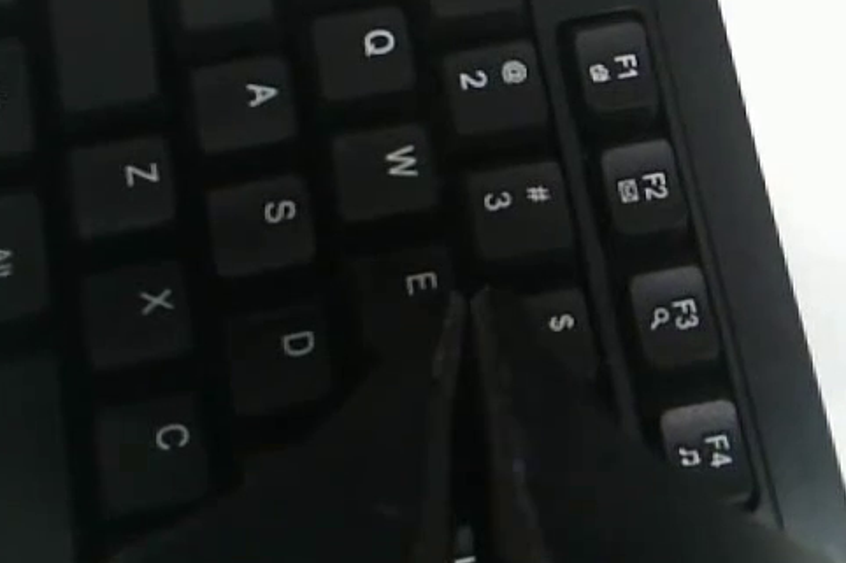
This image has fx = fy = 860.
Q1. Can you confirm the jaws are lined up with the keyboard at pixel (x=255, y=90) to within 3 centimeters?
A1. No

Q2. how far ahead of the gripper tips is the keyboard along its axis
(in centimeters)
A2. 2.5 centimeters

